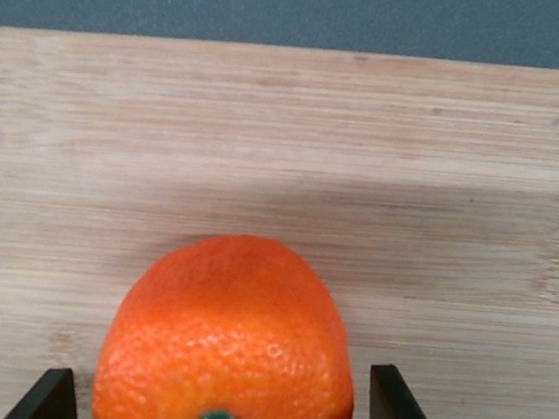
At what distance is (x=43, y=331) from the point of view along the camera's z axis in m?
0.167

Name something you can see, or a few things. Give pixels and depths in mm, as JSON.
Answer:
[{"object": "board", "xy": [226, 146], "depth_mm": 153}, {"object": "orange", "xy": [223, 374], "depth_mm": 111}]

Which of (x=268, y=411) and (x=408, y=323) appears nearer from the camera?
(x=268, y=411)

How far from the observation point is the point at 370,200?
158mm

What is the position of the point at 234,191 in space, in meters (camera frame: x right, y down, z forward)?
(-0.014, -0.005, 0.156)

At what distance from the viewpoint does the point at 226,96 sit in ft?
0.491

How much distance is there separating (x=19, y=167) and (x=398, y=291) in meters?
0.123

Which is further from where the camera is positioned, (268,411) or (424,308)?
(424,308)

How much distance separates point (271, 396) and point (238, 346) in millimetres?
13

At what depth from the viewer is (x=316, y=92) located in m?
0.150

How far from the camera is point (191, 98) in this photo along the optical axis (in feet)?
0.490

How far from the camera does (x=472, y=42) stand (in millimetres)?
160

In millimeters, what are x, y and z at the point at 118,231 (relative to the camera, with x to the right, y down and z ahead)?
(-50, 7, 158)

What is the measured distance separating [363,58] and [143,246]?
0.285ft

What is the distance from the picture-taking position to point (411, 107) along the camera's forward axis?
0.152 metres

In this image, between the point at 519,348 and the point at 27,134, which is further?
the point at 519,348

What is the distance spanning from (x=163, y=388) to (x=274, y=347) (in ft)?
0.085

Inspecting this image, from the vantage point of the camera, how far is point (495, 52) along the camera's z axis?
0.529 feet
